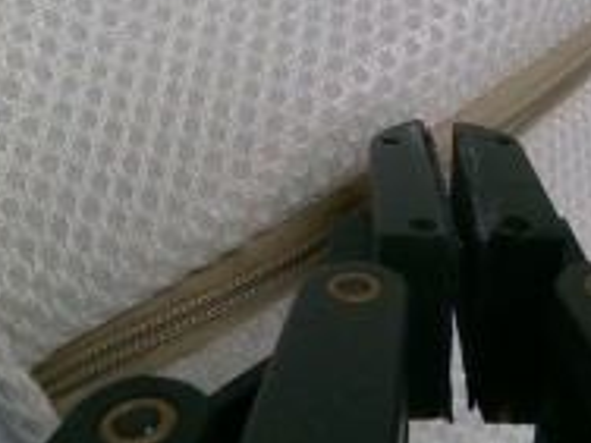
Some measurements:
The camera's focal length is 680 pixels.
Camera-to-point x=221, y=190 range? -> 10.7 cm.
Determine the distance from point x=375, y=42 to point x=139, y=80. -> 4.4 cm.
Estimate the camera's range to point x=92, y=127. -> 10.2 cm.
